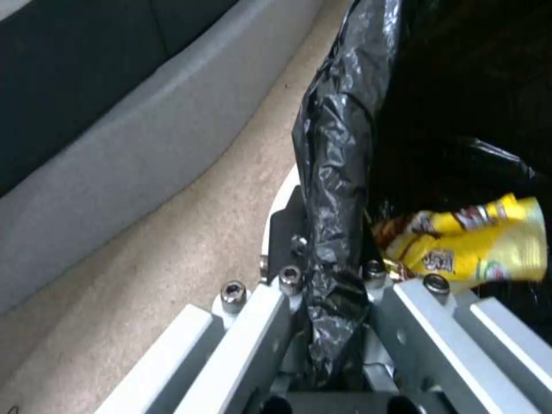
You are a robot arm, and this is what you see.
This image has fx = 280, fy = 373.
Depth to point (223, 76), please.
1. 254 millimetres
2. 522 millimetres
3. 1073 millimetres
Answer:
2
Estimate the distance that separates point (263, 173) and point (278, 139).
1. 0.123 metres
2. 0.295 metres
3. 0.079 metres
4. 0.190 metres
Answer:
3
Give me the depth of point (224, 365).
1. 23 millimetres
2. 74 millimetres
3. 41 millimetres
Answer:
2
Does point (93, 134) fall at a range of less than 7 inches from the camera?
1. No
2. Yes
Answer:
1
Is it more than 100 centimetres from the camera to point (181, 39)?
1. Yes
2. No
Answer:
2
